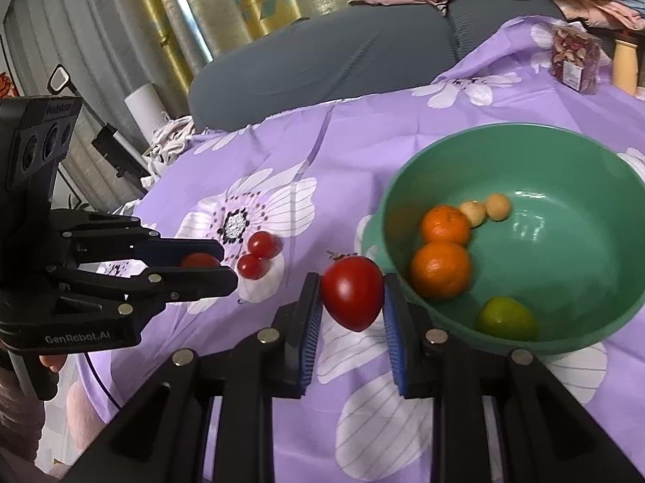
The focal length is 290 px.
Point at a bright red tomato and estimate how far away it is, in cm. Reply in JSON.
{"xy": [351, 287], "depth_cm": 10.6}
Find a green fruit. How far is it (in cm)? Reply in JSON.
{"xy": [504, 318], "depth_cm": 15.1}
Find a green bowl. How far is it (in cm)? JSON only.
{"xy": [576, 251], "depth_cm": 18.7}
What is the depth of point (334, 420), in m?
0.137
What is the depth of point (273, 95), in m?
0.669
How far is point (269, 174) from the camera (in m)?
0.417
